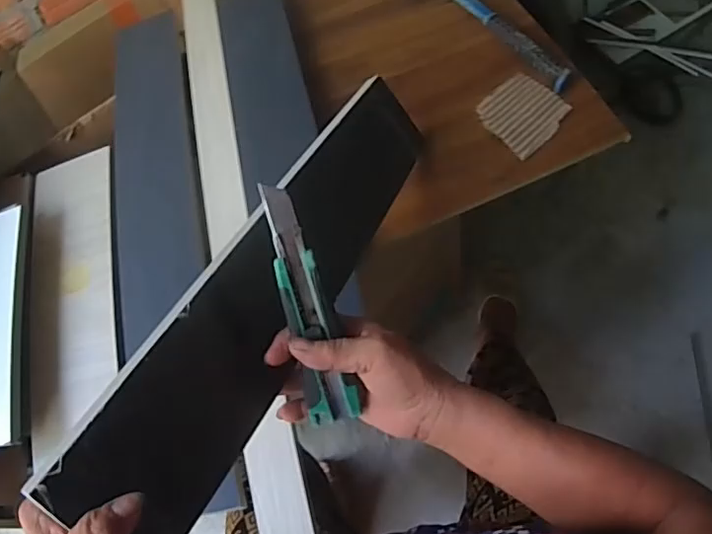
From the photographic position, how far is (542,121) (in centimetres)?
67.3

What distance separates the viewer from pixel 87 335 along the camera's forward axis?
62.6cm

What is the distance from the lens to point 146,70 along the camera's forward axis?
31.58 inches

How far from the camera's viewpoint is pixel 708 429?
105.9 centimetres

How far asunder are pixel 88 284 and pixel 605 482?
57.1 cm

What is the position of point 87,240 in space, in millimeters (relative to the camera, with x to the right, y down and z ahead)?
(-325, -27, 687)

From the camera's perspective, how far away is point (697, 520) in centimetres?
31.8

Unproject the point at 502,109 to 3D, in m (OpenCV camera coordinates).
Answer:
(0.175, -0.182, 0.685)

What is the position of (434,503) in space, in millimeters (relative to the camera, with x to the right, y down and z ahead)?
(151, 442, 1070)

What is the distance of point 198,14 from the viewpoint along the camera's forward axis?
0.82 meters

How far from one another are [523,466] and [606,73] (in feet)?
4.47

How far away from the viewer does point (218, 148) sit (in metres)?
0.70

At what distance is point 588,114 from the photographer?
0.67 meters

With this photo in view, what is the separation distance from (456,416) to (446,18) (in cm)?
57.8

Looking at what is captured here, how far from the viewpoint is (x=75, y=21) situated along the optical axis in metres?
1.06
